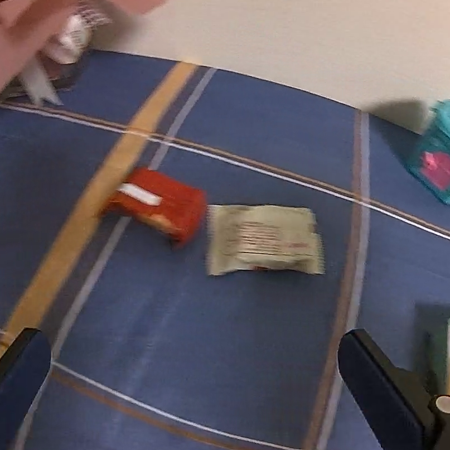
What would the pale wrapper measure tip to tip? 9.2 cm.
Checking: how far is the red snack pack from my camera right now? 26.1 cm.
